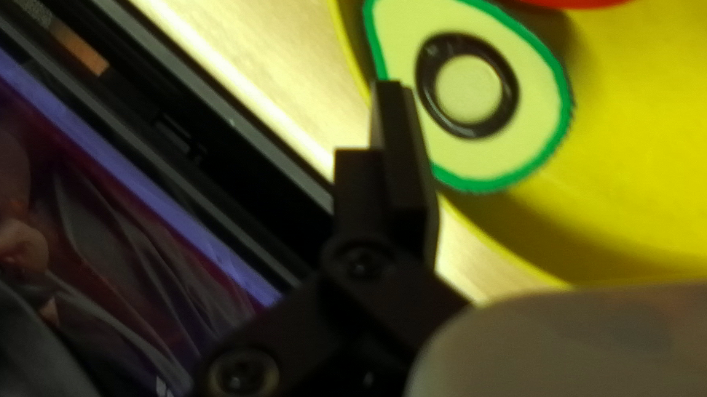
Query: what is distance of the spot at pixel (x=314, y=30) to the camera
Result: 242mm.
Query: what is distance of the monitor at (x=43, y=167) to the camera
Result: 288mm.
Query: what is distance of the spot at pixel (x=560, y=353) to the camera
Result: 74mm.
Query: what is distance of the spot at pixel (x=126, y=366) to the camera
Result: 594mm.
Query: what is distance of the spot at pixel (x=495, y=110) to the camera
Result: 216mm.
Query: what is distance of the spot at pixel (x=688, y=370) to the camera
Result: 72mm.
